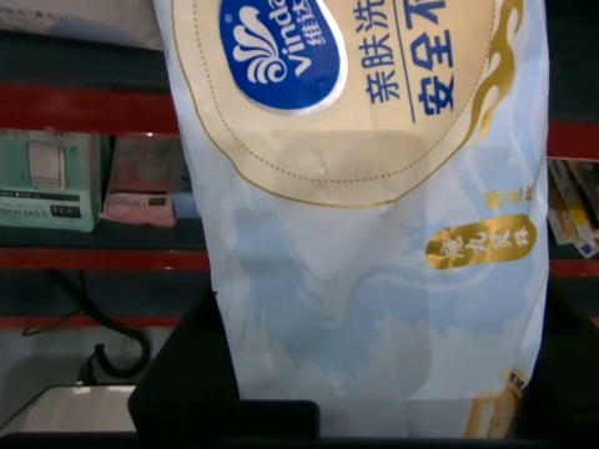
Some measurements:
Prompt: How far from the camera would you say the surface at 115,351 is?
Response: About 109 cm.

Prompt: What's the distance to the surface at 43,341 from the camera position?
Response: I'd estimate 109 cm.

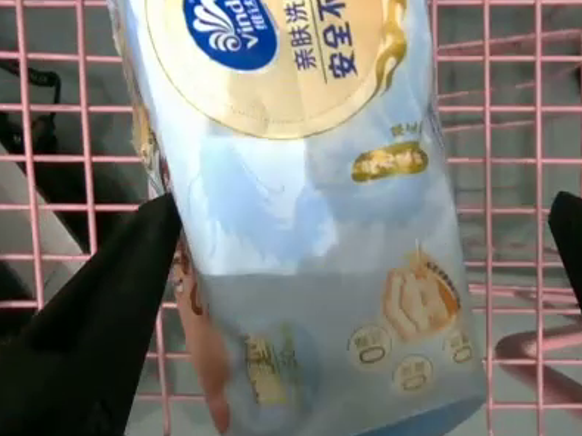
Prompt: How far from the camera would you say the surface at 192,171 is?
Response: About 12 cm.

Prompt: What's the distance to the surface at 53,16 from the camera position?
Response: I'd estimate 85 cm.

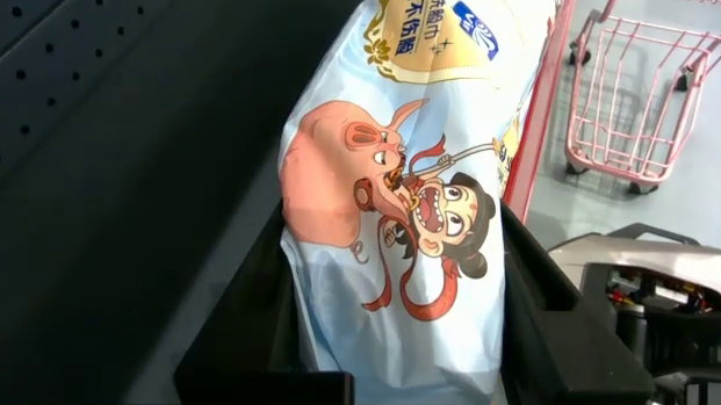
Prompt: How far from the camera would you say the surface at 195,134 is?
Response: About 26 cm.

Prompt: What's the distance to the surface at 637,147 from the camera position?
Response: I'd estimate 123 cm.

